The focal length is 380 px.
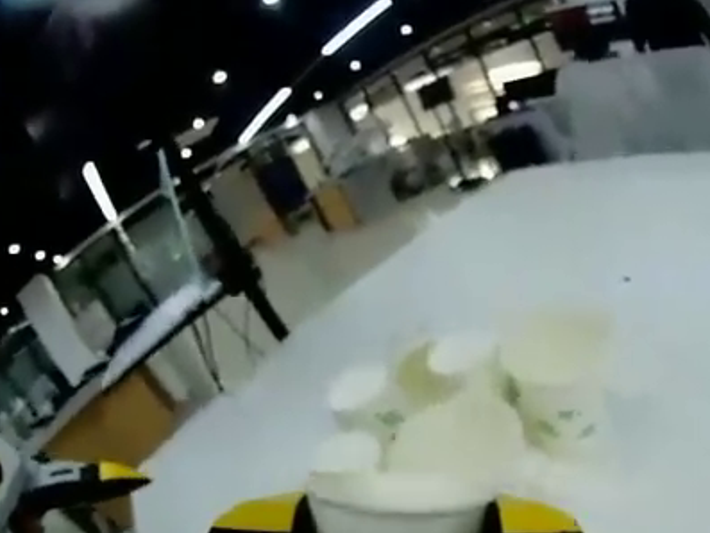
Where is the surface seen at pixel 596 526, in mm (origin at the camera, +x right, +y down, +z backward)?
(141, 148, -148)

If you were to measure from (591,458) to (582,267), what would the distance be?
0.942 ft

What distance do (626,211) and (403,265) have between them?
42.1 centimetres

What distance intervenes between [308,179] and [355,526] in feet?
18.383

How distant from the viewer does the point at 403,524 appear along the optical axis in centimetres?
7.3

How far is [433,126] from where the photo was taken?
513.6 cm

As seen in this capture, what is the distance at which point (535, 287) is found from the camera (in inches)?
16.87

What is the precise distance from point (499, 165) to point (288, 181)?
297.3 cm

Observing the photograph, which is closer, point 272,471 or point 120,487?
point 120,487

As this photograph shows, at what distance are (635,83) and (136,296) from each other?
6.560 meters

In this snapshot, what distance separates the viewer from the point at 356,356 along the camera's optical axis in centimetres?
48.6

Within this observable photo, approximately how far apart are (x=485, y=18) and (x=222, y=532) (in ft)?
19.590

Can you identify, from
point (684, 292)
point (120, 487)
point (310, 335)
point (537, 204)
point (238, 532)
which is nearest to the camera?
point (238, 532)

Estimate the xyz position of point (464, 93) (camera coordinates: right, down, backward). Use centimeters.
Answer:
(147.5, -253.8, -488.6)

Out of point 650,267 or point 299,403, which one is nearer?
point 650,267

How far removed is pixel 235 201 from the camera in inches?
222.15

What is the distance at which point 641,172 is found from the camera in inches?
24.14

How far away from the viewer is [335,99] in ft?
16.880

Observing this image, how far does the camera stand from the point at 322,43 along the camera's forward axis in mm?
4511

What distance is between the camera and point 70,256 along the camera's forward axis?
5073 millimetres

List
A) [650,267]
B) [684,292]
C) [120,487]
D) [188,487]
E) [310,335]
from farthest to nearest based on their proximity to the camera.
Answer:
[310,335]
[188,487]
[650,267]
[684,292]
[120,487]

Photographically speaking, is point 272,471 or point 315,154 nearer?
point 272,471

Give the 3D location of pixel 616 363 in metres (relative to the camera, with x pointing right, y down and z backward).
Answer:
(0.219, 0.074, -0.255)
